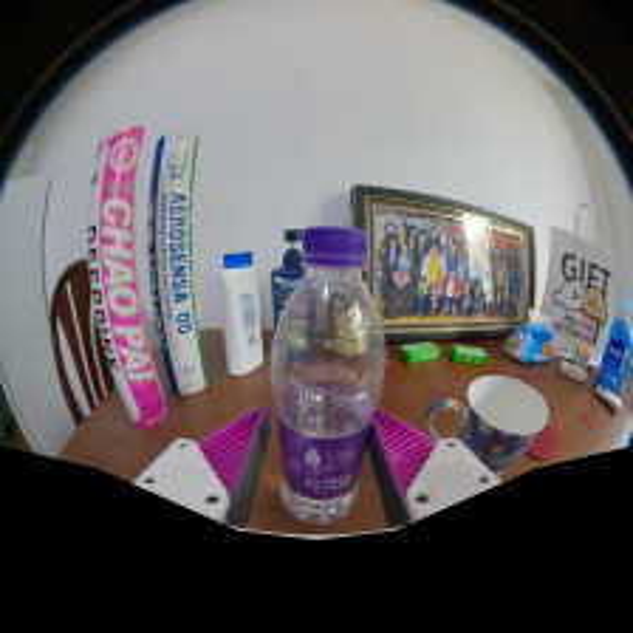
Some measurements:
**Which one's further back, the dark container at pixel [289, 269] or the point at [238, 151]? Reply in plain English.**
the point at [238, 151]

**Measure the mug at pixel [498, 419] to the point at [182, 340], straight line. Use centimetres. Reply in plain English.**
Around 40.2 cm.

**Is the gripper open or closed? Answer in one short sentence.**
The gripper is open, with its jaws apart on either side.

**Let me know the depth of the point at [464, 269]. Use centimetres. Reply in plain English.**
Looks like 52.7 cm.

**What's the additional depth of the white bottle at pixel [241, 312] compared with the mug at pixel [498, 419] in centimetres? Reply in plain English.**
Close to 18.5 cm.

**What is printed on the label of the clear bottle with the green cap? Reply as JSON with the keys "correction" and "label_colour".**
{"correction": "The clear bottle's cap is purple, not green, and the small print on its label is too blurry to read.", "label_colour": "purple"}

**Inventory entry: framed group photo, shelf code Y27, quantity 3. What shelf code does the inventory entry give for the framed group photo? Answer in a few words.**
Shelf code Y27.

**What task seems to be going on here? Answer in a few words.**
Grasping a plastic drink bottle.

